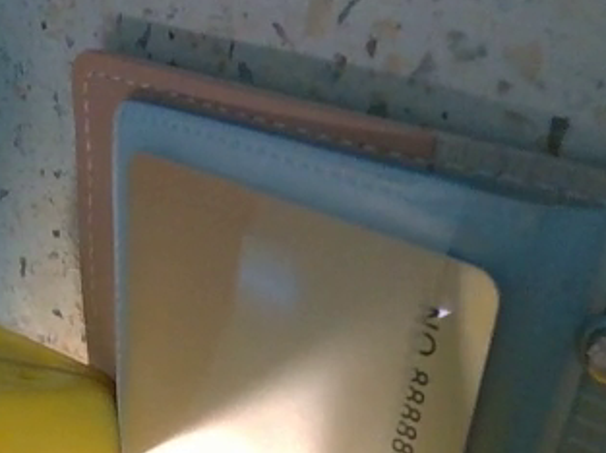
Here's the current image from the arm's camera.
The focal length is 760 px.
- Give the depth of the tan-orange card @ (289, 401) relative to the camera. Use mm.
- 92 millimetres.
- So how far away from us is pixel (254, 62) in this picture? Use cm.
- 9.8 centimetres.
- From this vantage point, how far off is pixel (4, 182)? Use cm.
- 14.1 centimetres.
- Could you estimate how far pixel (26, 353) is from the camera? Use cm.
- 12.4 centimetres.
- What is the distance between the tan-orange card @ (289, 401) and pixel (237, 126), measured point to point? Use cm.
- 3.4 centimetres.
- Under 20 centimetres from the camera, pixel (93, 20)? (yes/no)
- Yes.
